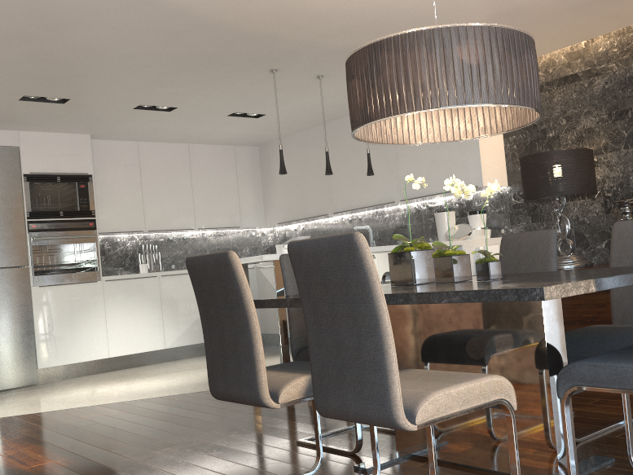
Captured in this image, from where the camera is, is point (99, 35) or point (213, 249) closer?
point (99, 35)

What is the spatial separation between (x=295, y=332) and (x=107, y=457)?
3.90 feet

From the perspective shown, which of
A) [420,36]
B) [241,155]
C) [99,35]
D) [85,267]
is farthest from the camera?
[241,155]

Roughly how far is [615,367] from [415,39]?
1.36 metres

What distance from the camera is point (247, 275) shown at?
219 inches

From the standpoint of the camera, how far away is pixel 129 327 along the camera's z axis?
7.89 metres

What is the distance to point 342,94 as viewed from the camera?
6.86 meters

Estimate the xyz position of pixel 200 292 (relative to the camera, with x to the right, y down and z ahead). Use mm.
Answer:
(-432, 209, 2766)

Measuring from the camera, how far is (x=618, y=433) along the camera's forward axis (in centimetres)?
311

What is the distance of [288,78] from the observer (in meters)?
6.16

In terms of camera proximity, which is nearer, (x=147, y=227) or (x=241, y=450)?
(x=241, y=450)

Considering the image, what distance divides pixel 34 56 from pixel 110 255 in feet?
11.8

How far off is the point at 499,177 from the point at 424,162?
800 mm

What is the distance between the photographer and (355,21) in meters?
4.83

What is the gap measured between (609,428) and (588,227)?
9.78 feet

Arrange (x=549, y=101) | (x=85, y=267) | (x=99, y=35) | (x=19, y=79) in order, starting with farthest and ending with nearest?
(x=85, y=267)
(x=549, y=101)
(x=19, y=79)
(x=99, y=35)

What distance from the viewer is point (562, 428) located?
254cm

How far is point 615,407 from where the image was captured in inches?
142

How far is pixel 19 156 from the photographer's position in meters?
7.44

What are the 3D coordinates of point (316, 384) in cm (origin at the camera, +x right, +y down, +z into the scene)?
(0, 46, 224)

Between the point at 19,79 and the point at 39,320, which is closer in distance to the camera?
the point at 19,79

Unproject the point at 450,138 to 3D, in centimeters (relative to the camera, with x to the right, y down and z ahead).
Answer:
(63, -46, 330)

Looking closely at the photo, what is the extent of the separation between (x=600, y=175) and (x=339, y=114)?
3007mm
